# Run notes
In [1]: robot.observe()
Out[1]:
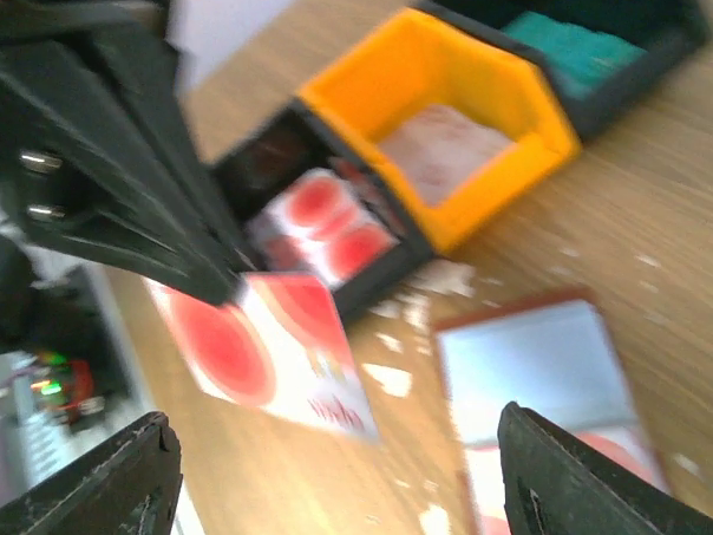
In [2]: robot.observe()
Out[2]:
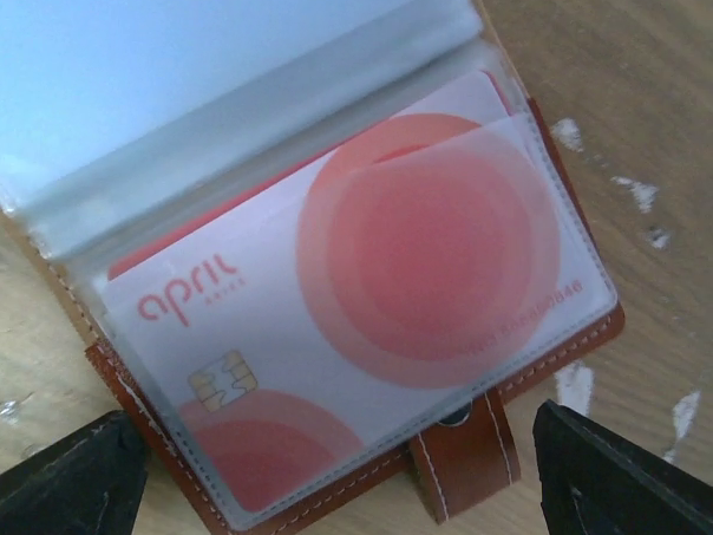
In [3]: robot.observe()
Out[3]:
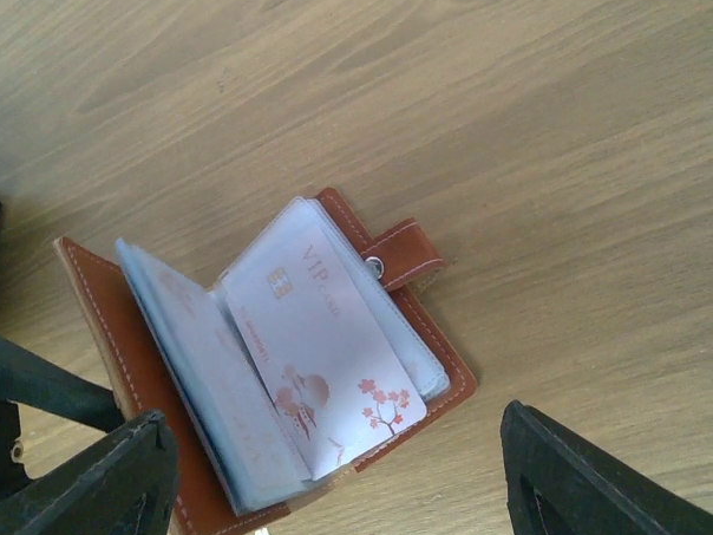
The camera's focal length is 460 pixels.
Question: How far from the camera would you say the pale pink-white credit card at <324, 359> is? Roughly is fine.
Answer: 17 cm.

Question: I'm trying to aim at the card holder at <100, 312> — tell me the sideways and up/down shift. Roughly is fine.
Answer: Left: 6 cm; up: 1 cm.

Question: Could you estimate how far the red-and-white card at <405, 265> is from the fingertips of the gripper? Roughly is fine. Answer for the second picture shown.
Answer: 4 cm.

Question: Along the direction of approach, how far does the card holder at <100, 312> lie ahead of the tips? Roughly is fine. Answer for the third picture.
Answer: 3 cm.

